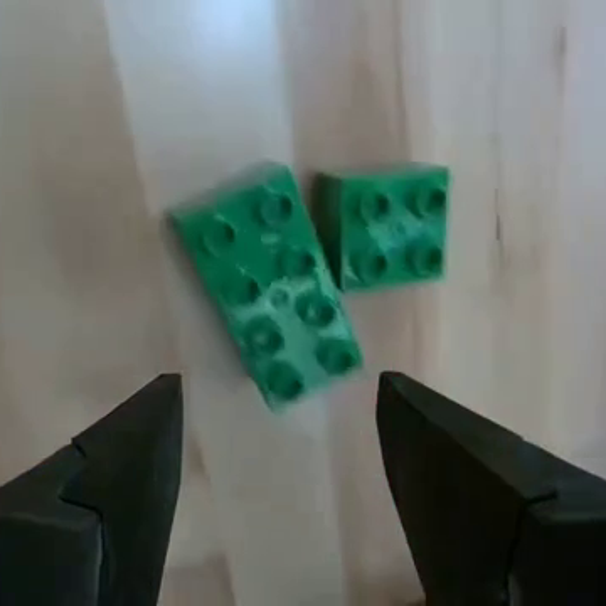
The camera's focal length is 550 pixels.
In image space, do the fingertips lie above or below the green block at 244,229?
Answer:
Below.
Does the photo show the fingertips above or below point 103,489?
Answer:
Above.
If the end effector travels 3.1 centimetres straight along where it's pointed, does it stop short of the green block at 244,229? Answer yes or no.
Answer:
Yes.
